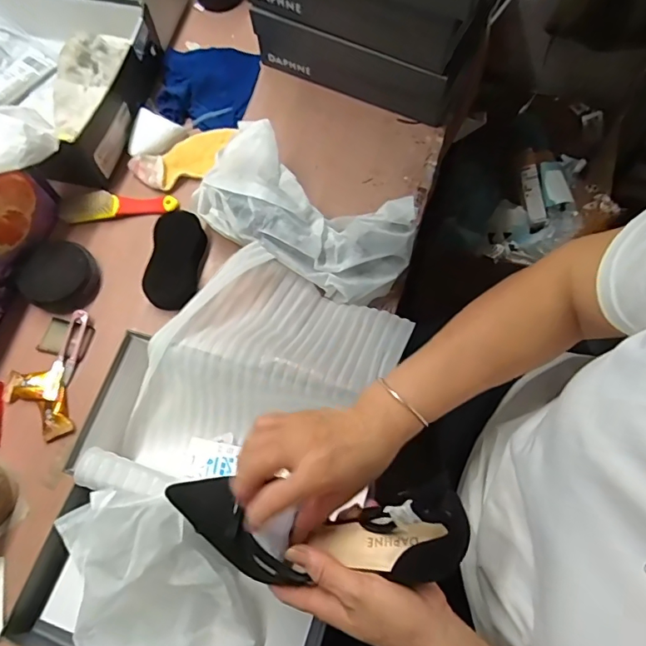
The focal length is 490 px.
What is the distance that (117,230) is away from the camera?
0.683 metres

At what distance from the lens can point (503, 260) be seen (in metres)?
0.961

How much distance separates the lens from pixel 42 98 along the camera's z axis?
2.481 feet

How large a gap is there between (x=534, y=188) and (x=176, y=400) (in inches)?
37.57

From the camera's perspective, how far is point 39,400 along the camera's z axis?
0.601m

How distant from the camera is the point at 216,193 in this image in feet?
2.023

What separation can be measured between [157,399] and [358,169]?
416 mm

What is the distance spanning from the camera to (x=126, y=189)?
2.300 ft

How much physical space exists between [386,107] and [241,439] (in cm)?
52.0

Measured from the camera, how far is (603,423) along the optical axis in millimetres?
286

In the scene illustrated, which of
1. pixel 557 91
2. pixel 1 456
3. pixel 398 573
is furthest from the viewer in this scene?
pixel 557 91

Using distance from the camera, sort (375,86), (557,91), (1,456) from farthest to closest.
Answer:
(557,91) > (375,86) > (1,456)

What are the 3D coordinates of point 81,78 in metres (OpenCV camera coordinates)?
(-0.353, -0.357, 0.722)

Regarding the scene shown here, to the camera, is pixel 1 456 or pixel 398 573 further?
pixel 1 456

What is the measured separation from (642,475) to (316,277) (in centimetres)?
40.7

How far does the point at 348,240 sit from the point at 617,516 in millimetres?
400

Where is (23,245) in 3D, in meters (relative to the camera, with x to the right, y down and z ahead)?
(-0.385, -0.099, 0.636)

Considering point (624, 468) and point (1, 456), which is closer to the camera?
point (624, 468)

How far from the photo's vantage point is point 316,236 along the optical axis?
0.603 m

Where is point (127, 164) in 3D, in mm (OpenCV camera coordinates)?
(-279, -226, 705)

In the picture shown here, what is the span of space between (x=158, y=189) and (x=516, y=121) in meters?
0.862

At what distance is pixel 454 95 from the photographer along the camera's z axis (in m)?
0.713

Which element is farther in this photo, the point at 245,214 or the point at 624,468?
the point at 245,214
